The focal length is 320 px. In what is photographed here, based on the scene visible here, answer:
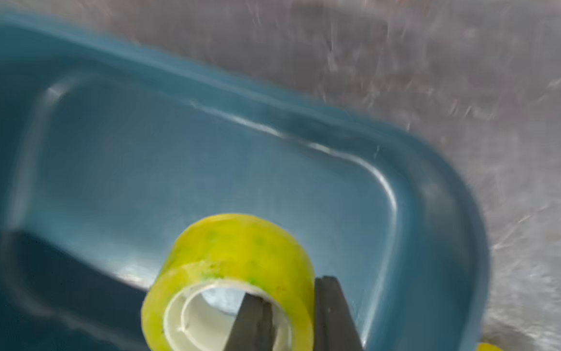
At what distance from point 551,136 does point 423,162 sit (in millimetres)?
109

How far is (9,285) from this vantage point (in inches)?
8.10

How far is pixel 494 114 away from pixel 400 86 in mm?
54

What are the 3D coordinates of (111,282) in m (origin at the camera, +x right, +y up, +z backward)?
(-0.098, -0.056, -0.203)

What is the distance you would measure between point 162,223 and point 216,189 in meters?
0.04

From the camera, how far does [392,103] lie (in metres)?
0.18

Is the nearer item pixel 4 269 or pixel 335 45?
pixel 335 45

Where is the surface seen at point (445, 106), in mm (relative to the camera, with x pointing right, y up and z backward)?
(93, 37, -176)

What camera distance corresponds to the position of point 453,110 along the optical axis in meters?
0.17

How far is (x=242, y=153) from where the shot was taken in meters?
0.18

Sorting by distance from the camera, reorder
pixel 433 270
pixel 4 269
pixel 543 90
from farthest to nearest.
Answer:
pixel 4 269
pixel 543 90
pixel 433 270

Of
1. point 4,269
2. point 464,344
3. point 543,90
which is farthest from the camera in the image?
point 4,269

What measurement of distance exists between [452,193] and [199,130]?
131 mm

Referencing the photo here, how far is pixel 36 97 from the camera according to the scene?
0.18 meters

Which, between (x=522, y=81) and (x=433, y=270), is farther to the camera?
(x=522, y=81)

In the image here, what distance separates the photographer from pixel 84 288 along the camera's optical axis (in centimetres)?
20.5

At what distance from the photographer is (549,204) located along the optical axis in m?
0.18

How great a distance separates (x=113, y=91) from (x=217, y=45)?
66 millimetres

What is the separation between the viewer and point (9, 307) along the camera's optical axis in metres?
0.20

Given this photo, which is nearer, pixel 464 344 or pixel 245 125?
pixel 464 344

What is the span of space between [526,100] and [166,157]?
20.5cm

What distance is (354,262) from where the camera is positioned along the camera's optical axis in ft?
0.61

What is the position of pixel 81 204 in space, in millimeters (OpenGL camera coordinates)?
(-116, -14, -198)
